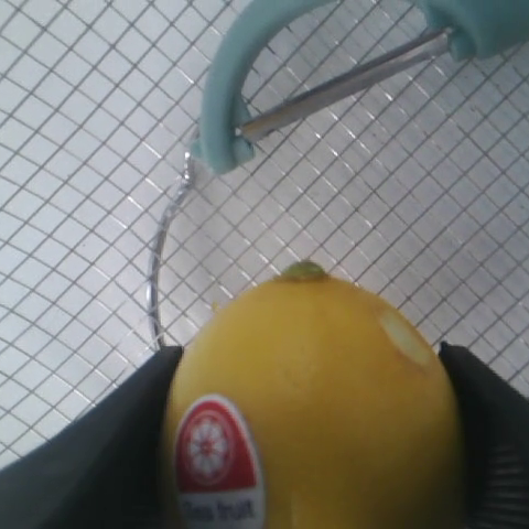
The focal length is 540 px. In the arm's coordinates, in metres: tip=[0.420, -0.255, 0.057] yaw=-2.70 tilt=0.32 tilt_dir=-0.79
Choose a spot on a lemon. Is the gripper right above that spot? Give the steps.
Lemon: at (313, 386)
Spot straight below the gripper: (313, 384)
Gap right in the picture ≈ 0.003 m
Gap up in the picture ≈ 0.009 m
Picture right, in the arm's axes = (cos(yaw), sin(yaw)) = (cos(-2.70), sin(-2.70)) = (-0.904, -0.427)
Picture up, in the arm's axes = (-sin(yaw), cos(yaw)) = (0.427, -0.904)
Move = gap right × picture right + gap up × picture up = 0.003 × (-0.904, -0.427) + 0.009 × (0.427, -0.904) = (0.001, -0.009) m
Target = tip + move = (0.420, -0.255) + (0.001, -0.009) = (0.421, -0.264) m
Distance to move = √(0.001² + (-0.009)²) = 0.009 m
Lined up (within 0.02 m)? 0.009 < 0.02, so yes
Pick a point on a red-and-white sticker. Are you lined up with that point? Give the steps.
Red-and-white sticker: at (216, 456)
Spot straight below the gripper: (313, 384)
Gap right in the picture ≈ -0.013 m
Gap up in the picture ≈ -0.002 m
Picture right, in the arm's axes = (cos(yaw), sin(yaw)) = (cos(-2.70), sin(-2.70)) = (-0.904, -0.427)
Picture up, in the arm's axes = (-sin(yaw), cos(yaw)) = (0.427, -0.904)
Move = gap right × picture right + gap up × picture up = -0.013 × (-0.904, -0.427) + (-0.002) × (0.427, -0.904) = (0.011, 0.007) m
Target = tip + move = (0.420, -0.255) + (0.011, 0.007) = (0.431, -0.248) m
Distance to move = √(0.011² + 0.007²) = 0.013 m
Lined up (within 0.02 m)? 0.013 < 0.02, so yes
